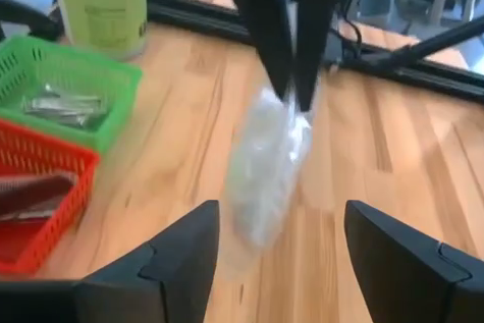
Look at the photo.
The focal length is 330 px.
to point at the green tray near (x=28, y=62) how must the gripper move in left right and up down
Answer:
It needs 0.280m to the left and 0.030m up.
What lateral offset do the fingertips have to make up to be aligned with the white soft packet?
Answer:
0.006m to the left, more or less.
find the forward offset of the white soft packet from the fingertips along the gripper's axis
Answer:
0.016m or so.
Based on the wrist camera, what up or down move of the end effector aligns it with the white soft packet?
Answer:
Offset is 0.017m up.
